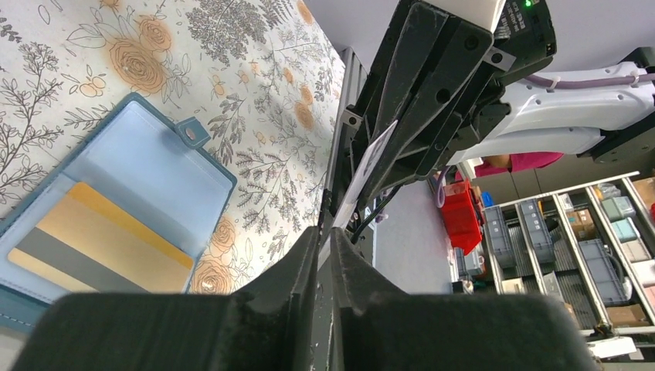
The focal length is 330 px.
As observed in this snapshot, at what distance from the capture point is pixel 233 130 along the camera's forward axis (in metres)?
0.316

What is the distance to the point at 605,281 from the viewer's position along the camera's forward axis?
304.0 cm

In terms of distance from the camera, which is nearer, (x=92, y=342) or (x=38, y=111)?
(x=92, y=342)

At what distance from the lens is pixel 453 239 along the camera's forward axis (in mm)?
898

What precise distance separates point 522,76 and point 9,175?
0.361m

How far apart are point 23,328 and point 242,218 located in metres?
0.161

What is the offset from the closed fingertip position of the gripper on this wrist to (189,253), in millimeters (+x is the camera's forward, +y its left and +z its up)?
(81, 95, -26)

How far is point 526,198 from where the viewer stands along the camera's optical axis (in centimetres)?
403.9

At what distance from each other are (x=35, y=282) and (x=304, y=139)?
306mm

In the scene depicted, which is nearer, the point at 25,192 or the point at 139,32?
the point at 25,192

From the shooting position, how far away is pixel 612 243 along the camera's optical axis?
3155 millimetres

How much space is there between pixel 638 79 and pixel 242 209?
434 mm

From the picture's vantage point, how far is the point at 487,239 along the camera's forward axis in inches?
154.68

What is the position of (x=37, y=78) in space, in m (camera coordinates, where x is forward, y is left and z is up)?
(0.190, 0.168, 0.064)

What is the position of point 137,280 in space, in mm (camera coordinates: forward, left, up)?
(192, 111, -53)

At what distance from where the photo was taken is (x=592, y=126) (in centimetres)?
38.2

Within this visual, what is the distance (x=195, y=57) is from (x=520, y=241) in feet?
13.660

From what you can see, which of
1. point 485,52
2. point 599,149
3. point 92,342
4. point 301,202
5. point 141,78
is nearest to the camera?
point 92,342

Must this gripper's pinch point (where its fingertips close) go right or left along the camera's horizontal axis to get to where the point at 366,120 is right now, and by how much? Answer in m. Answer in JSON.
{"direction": "right", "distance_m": 0.028}

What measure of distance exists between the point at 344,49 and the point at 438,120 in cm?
52.6

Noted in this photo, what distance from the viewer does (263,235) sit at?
0.307 m

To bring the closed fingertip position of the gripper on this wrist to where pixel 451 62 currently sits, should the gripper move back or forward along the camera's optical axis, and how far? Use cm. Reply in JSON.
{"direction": "forward", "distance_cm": 3.5}

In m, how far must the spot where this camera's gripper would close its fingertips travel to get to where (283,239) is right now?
0.188

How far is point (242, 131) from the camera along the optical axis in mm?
327

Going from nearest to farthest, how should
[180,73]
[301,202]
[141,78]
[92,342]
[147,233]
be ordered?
[92,342] → [147,233] → [141,78] → [180,73] → [301,202]

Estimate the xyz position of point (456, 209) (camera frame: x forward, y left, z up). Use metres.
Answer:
(0.866, -0.331, -0.052)

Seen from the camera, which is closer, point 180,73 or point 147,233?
point 147,233
